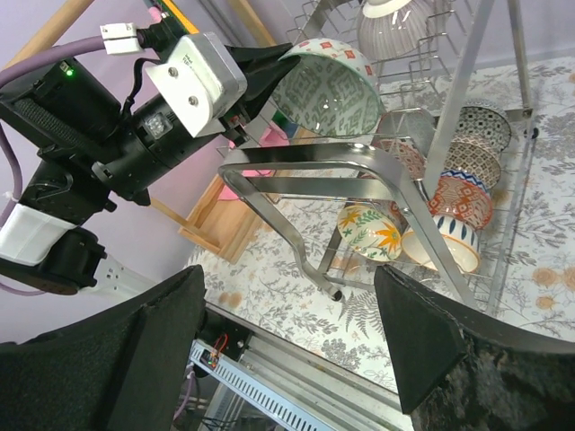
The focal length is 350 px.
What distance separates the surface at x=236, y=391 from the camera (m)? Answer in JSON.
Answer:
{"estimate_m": 0.694}
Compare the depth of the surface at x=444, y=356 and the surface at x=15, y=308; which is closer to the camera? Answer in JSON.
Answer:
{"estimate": "surface at x=444, y=356"}
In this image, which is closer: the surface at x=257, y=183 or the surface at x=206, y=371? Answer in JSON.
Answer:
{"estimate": "surface at x=257, y=183"}
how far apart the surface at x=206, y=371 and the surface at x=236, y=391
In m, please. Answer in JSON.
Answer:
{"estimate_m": 0.116}
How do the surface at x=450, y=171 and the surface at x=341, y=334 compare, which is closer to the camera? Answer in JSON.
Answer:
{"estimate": "surface at x=450, y=171"}
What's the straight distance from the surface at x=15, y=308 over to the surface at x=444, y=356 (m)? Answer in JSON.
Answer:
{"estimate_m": 0.972}
